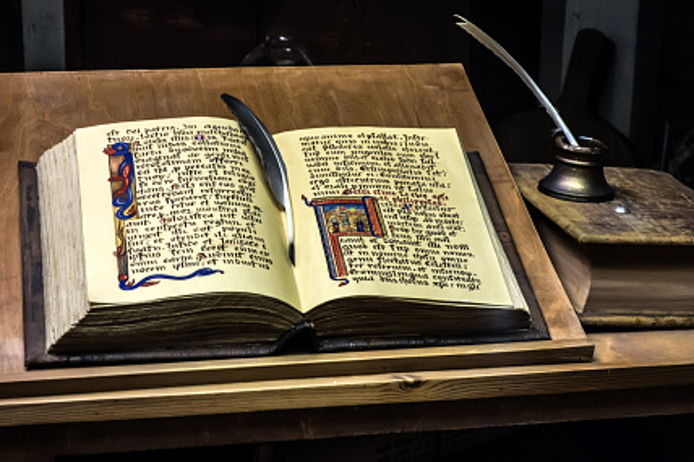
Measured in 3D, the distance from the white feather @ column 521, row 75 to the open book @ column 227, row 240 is 0.5 meters.
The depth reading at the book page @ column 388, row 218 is 1.7 meters.
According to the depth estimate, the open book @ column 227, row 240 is 1.6 meters from the camera.
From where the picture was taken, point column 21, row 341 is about 1.6 meters away.
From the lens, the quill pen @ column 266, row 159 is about 1.7 meters away.
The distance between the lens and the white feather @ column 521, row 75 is 1.9 meters.
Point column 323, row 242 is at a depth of 1.7 meters.
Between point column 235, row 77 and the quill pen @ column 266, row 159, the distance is 0.2 meters.
